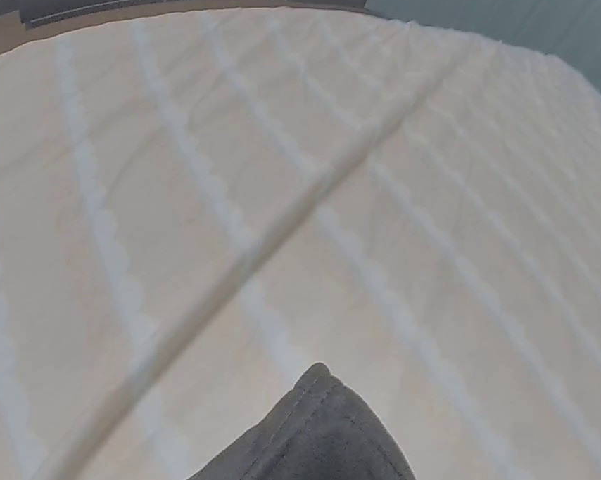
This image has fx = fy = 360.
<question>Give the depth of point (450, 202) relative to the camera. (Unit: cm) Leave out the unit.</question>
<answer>31.4</answer>
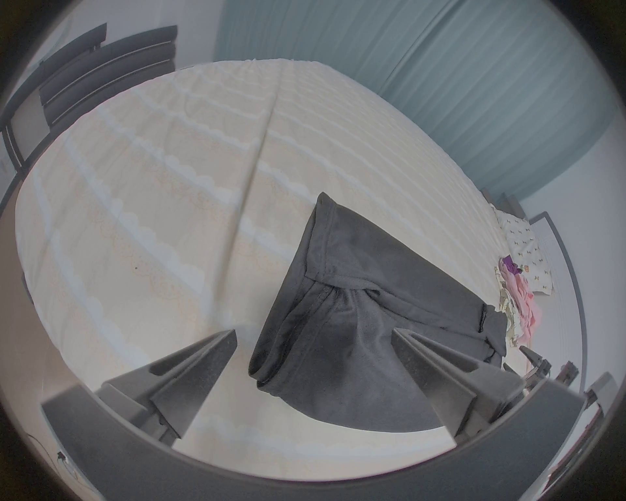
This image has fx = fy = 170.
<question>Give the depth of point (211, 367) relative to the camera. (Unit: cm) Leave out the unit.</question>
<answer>6.5</answer>
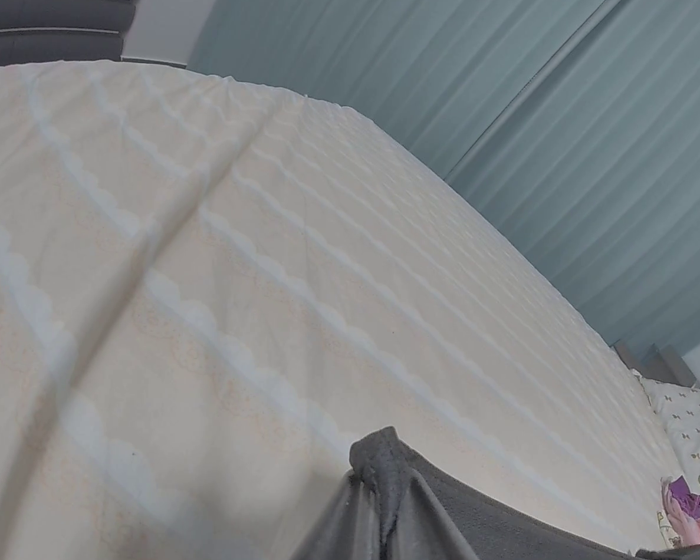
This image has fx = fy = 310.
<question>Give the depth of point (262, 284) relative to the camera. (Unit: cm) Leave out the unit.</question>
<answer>20.5</answer>
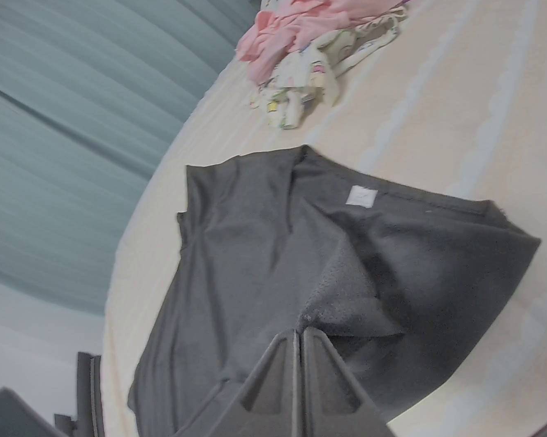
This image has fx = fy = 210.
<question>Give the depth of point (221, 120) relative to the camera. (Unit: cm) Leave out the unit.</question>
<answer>52.8</answer>
